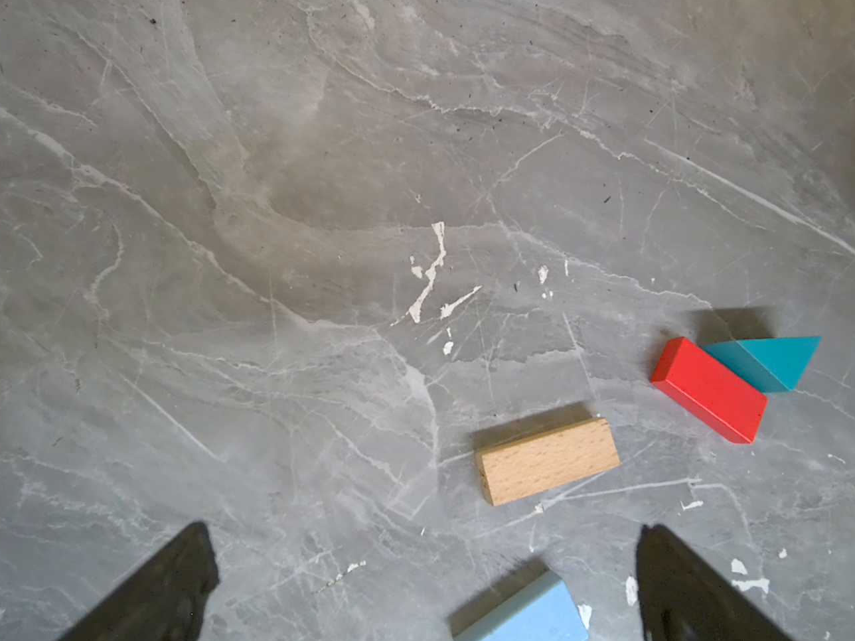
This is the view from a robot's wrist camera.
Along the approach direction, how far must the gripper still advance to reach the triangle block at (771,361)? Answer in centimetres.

14.4 cm

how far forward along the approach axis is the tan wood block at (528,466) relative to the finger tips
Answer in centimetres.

10.7 cm

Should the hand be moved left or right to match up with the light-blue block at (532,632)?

right

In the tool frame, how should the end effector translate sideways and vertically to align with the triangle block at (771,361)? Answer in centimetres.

19.7 cm right, 5.2 cm down

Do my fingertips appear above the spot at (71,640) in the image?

yes

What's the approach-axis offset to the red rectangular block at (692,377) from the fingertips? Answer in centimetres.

14.6 cm

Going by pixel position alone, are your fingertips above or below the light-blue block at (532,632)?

above

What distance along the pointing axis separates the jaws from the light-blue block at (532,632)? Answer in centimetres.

6.0 cm

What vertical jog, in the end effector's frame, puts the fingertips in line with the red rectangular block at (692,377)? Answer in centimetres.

6.4 cm down

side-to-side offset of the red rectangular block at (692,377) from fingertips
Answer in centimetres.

15.7 cm right

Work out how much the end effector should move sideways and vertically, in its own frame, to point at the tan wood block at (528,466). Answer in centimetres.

5.8 cm right, 8.8 cm down

